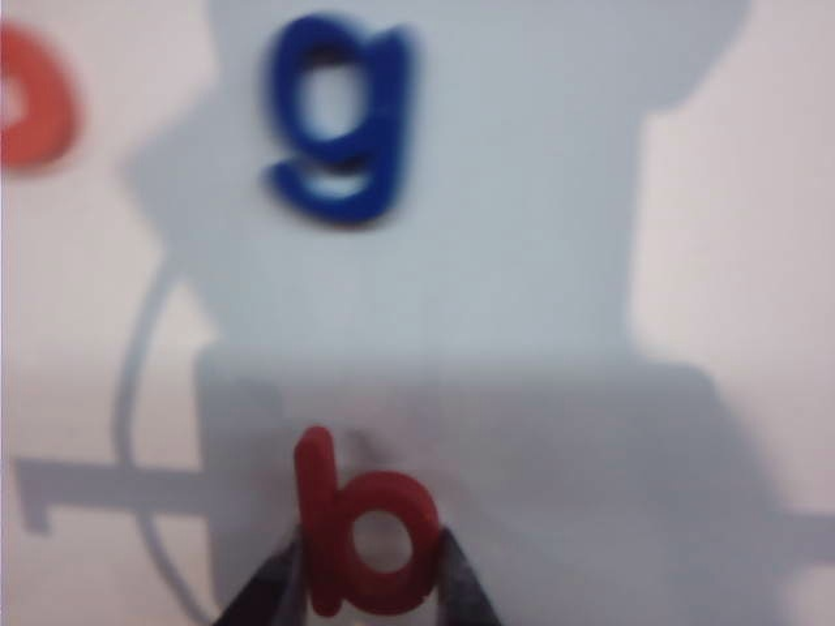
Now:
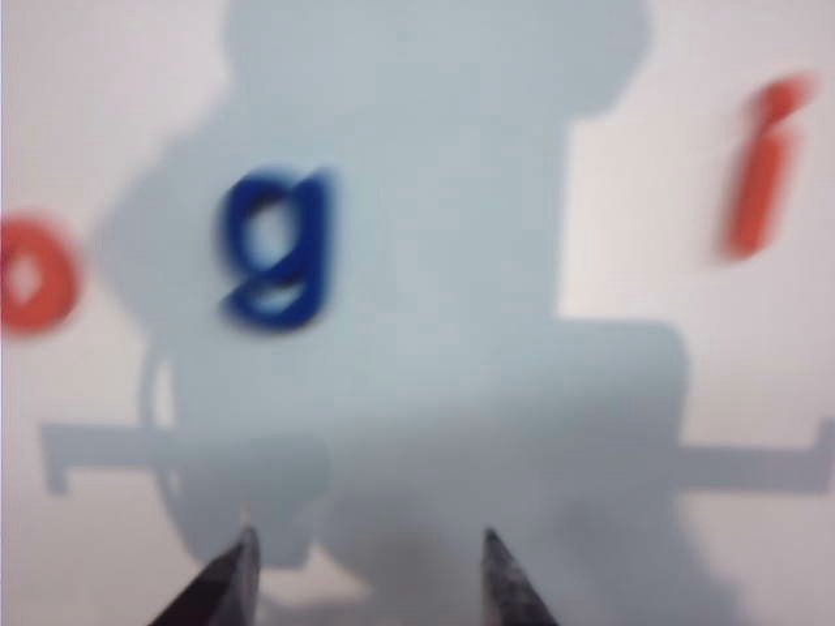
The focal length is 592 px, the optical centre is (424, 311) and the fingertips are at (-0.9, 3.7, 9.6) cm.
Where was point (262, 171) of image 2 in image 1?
[326, 15]
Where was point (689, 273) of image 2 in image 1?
out of view
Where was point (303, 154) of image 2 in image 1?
out of view
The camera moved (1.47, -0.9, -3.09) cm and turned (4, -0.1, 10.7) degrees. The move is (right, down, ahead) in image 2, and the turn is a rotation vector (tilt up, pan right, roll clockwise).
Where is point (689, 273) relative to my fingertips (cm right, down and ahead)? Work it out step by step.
Match in image 1: out of view, so can't triangulate
Depth by eye ≈ 12.7 cm
Right of the camera = (x − centre x) × depth ÷ focal length = (689 − 424) × 12.7 ÷ 592 = 5.7 cm
Down from the camera = (y − centre y) × depth ÷ focal length = (273 − 311) × 12.7 ÷ 592 = -0.8 cm
Offset = (right, down, depth) − fingertips = (5.7, -0.8, 12.7) − (-0.9, 3.7, 9.6) = (6.6, -4.5, 3.1) cm
Between the fingers? no
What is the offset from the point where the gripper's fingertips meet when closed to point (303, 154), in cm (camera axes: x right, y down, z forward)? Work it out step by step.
Match in image 1: out of view, so can't triangulate
Depth by eye ≈ 12.6 cm
Right of the camera = (x − centre x) × depth ÷ focal length = (303 − 424) × 12.6 ÷ 592 = -2.6 cm
Down from the camera = (y − centre y) × depth ÷ focal length = (154 − 311) × 12.6 ÷ 592 = -3.3 cm
Offset = (right, down, depth) − fingertips = (-2.6, -3.3, 12.6) − (-0.9, 3.7, 9.6) = (-1.7, -7.0, 3.0) cm
Between the fingers? no
